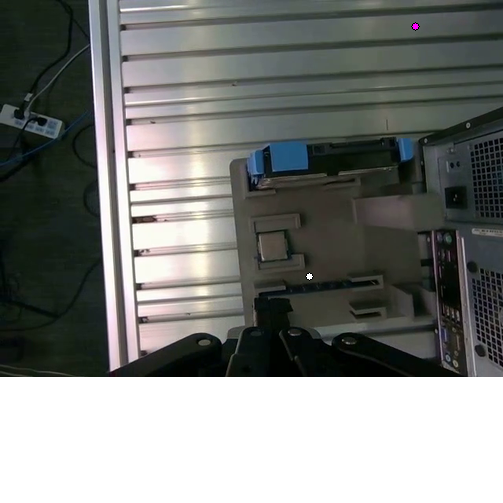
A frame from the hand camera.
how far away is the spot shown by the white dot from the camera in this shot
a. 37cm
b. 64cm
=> a
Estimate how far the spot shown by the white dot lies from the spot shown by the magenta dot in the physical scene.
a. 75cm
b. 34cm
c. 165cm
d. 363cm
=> b
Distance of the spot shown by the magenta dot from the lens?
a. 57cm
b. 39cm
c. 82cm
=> b
